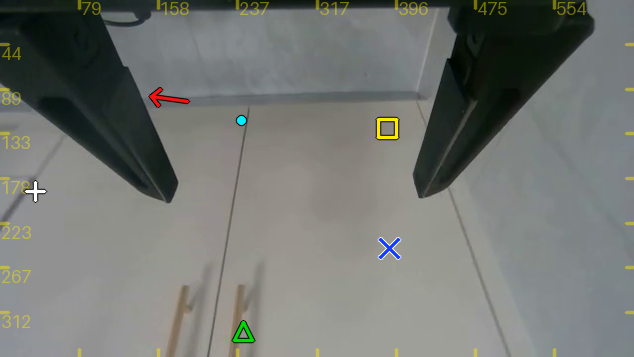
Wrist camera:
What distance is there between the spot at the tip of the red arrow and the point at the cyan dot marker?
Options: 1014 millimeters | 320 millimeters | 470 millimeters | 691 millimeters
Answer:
320 millimeters
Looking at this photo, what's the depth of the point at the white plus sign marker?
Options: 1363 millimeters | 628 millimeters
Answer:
628 millimeters
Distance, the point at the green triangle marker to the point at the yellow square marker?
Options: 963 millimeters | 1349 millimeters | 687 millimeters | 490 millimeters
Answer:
490 millimeters
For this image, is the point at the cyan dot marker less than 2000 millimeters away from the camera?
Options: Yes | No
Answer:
Yes
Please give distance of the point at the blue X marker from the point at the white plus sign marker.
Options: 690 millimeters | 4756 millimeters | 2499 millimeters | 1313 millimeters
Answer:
690 millimeters
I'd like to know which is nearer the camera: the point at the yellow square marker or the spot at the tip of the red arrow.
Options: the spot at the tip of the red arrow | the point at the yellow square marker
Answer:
the point at the yellow square marker
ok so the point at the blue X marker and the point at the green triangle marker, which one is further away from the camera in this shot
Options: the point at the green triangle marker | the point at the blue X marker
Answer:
the point at the blue X marker
